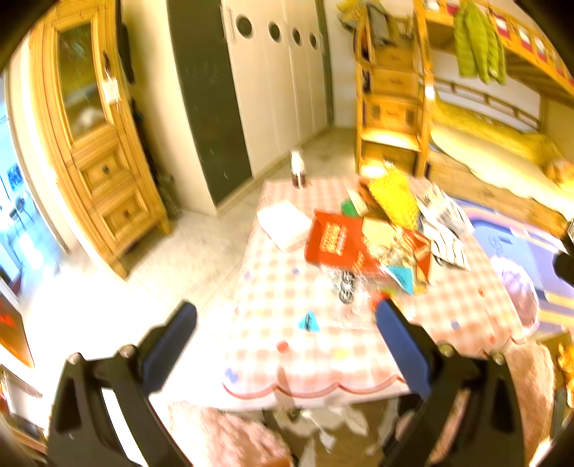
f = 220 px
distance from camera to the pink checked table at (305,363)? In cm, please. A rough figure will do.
23
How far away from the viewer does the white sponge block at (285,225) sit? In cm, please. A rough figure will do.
38
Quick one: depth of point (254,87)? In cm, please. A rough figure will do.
115
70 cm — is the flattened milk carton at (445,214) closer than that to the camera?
yes
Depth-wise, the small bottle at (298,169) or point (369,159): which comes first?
small bottle at (298,169)
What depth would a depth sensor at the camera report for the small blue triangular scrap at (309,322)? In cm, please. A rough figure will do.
27
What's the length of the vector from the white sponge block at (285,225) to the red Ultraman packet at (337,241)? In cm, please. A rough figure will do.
10
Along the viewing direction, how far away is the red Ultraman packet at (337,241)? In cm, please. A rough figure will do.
32
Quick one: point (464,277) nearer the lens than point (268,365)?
no
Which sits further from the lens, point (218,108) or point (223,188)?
point (223,188)
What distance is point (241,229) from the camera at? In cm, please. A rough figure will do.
114
